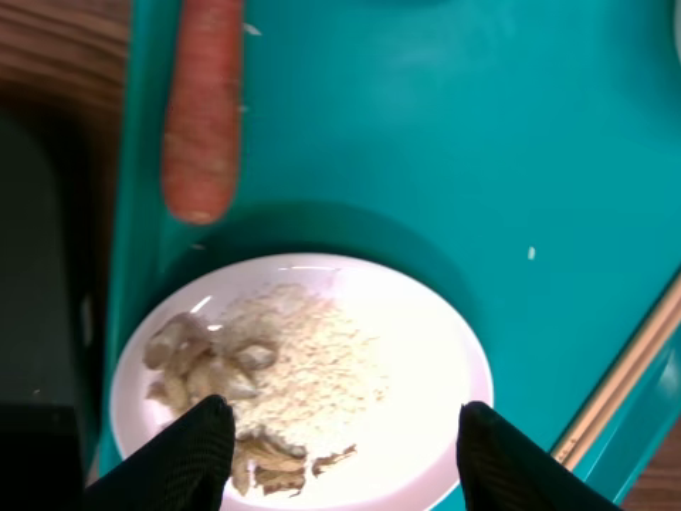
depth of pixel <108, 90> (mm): 183
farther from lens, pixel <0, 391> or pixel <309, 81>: pixel <0, 391>
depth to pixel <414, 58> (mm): 184
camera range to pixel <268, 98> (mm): 186
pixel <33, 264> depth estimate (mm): 205
